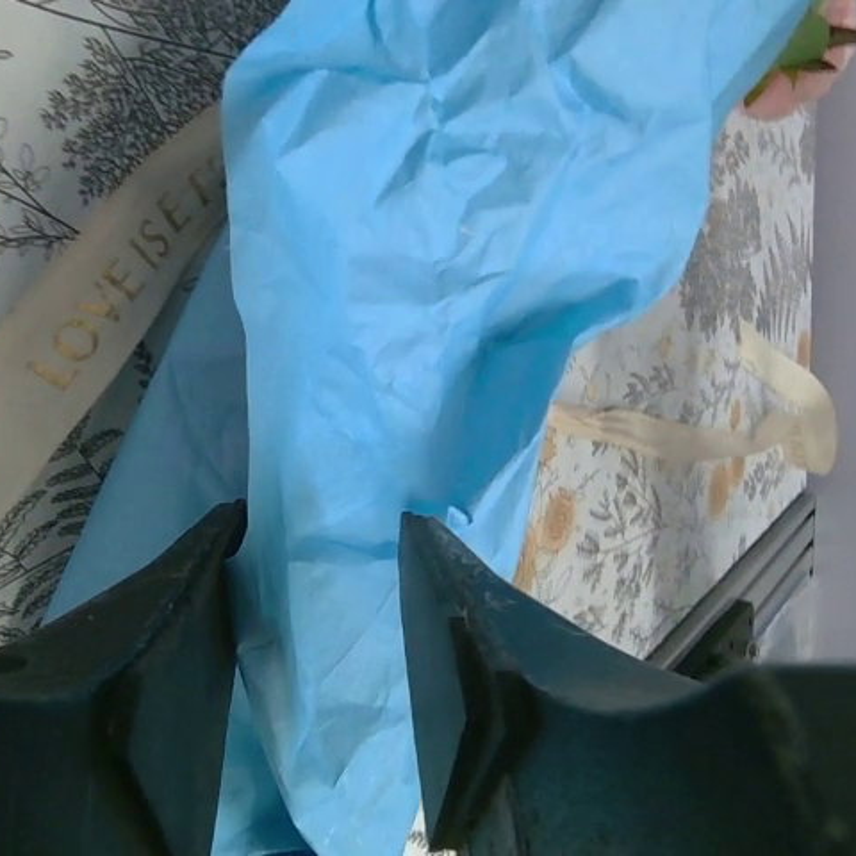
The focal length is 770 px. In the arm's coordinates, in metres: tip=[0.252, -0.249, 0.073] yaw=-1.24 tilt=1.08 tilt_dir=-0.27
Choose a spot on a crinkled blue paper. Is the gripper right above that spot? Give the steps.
Crinkled blue paper: pixel (468, 141)
Going straight down, the gripper lands at: (304, 528)
Error right in the picture ≈ 0.063 m
Error up in the picture ≈ 0.092 m
Picture right, in the arm's axes = (cos(yaw), sin(yaw)) = (cos(-1.24), sin(-1.24)) = (0.325, -0.946)
Picture up, in the arm's axes = (-sin(yaw), cos(yaw)) = (0.946, 0.325)
Move = error right * picture right + error up * picture up = 0.063 * (0.325, -0.946) + 0.092 * (0.946, 0.325) = (0.108, -0.030) m
New position = tip + move = (0.252, -0.249) + (0.108, -0.030) = (0.360, -0.279) m
Length of the move = sqrt(0.108^2 + (-0.030)^2) = 0.112 m
Lined up (within 0.02 m)? 0.112 >= 0.02, so no
